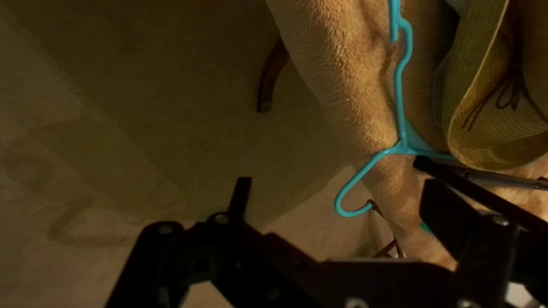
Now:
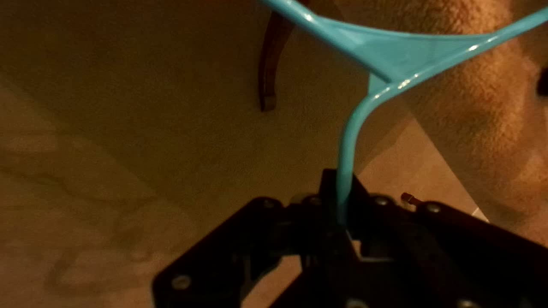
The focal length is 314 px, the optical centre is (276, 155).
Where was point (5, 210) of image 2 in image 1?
[27, 164]
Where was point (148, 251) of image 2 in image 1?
[141, 216]
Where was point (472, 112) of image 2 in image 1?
[376, 172]
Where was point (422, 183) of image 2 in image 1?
hidden
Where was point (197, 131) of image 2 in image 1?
[200, 121]
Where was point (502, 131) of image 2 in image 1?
[391, 184]
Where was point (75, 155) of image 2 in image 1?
[93, 126]
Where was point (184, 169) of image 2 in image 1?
[183, 151]
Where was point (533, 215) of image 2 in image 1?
[411, 232]
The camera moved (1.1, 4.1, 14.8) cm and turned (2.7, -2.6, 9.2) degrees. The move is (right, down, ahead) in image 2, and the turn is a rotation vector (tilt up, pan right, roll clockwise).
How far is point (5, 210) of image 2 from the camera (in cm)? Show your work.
Match in image 1: (27, 164)
Lens distortion: small
Without the rotation = (27, 164) rotated by (-2.7, 2.6, -9.2) degrees = (54, 216)
Shift in x = 54 - 5 = 49 px
Pixels from centre = 54 - 276 = -222 px
Depth = (focal length * move right - pixels from centre * move ahead) / shift = (314 * 1.1 - (-222) * 14.8) / 49 = (345.4 - (-3285.6)) / 49 = 3631 / 49 = 74.1 cm
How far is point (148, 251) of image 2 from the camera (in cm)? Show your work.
Match in image 1: (141, 216)
Lens distortion: small
Without the rotation = (141, 216) rotated by (-2.7, 2.6, -9.2) degrees = (169, 250)
Shift in x = 169 - 148 = 21 px
Pixels from centre = 169 - 276 = -107 px
Depth = (focal length * move right - pixels from centre * move ahead) / shift = (314 * 1.1 - (-107) * 14.8) / 21 = (345.4 - (-1583.6)) / 21 = 1929 / 21 = 91.9 cm
